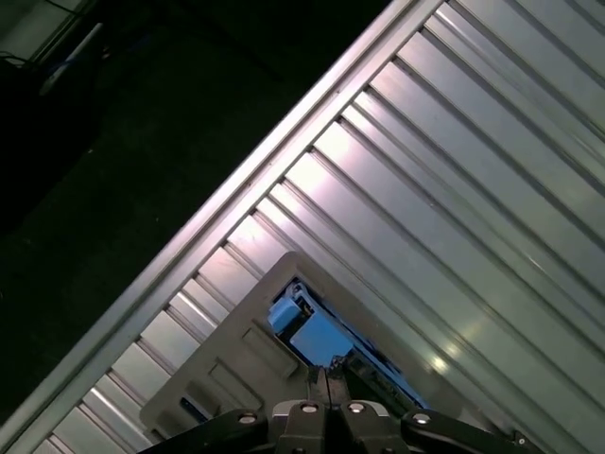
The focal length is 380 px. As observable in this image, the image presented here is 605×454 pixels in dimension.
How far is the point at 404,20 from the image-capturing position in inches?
14.08

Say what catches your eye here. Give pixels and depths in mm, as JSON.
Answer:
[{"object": "blue disk", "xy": [310, 332], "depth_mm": 189}]

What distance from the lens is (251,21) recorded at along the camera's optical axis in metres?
1.174

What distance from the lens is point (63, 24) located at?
105.0 centimetres

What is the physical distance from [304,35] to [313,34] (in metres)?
0.027

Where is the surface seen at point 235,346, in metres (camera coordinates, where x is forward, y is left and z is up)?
(0.334, 0.058, -0.102)

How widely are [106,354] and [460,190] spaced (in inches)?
14.32

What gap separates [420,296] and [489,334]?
0.243ft

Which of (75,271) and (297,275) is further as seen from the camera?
(75,271)

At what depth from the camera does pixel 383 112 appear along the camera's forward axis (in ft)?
1.165

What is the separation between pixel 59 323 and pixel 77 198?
38.6 centimetres

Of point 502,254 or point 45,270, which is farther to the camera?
point 45,270

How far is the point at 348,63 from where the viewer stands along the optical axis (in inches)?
13.93

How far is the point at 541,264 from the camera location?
1.147 feet

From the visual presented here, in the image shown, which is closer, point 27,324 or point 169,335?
point 169,335

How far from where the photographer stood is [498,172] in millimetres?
352

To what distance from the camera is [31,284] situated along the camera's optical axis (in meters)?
1.136

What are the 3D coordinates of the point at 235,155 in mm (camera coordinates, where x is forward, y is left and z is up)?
(1149, 200, 235)
